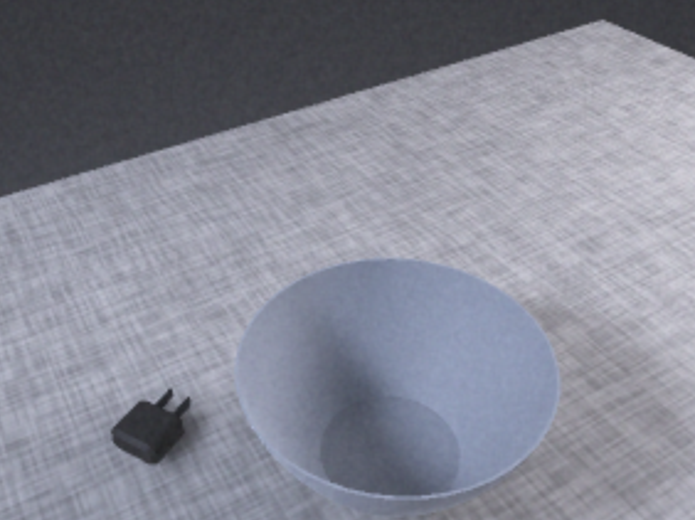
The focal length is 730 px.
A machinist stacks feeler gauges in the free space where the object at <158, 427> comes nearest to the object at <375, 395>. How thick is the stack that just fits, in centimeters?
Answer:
6
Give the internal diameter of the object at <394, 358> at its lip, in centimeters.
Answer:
15
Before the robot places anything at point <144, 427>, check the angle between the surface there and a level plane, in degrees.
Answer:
2
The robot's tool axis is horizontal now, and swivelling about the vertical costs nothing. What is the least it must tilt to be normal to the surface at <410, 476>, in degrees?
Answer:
90
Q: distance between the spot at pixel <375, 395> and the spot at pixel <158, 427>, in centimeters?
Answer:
12
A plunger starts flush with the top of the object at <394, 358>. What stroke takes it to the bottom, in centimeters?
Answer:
7
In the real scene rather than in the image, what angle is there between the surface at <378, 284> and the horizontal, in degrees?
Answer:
69
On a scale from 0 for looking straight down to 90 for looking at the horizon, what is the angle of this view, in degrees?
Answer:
51
